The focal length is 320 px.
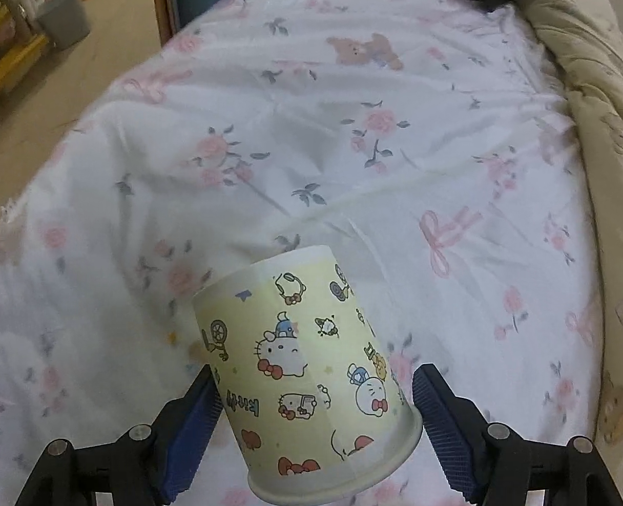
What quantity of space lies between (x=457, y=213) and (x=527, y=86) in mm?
237

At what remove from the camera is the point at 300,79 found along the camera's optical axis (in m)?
0.210

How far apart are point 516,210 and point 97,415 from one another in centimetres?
35.0

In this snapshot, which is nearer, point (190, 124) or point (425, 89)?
point (190, 124)

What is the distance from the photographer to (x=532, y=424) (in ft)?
0.610

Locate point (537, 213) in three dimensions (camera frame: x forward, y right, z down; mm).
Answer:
(226, 198, -41)

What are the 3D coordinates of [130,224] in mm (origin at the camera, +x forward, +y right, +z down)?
(178, -115, -21)

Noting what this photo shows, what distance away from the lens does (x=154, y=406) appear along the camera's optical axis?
0.521 ft

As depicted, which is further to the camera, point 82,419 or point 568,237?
point 568,237

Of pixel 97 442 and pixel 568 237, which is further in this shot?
pixel 568 237

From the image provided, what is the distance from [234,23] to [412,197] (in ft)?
0.674

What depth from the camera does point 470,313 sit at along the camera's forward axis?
0.657 feet

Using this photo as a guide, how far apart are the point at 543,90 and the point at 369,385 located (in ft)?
1.369

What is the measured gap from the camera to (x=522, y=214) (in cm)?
22.2

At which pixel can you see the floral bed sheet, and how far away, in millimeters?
(332,141), 206 millimeters

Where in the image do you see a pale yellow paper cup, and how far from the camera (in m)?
[301,382], 0.077 m

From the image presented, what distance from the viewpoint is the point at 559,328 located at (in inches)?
8.17

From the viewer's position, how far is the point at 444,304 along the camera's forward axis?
0.652 ft

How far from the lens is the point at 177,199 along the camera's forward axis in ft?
0.602
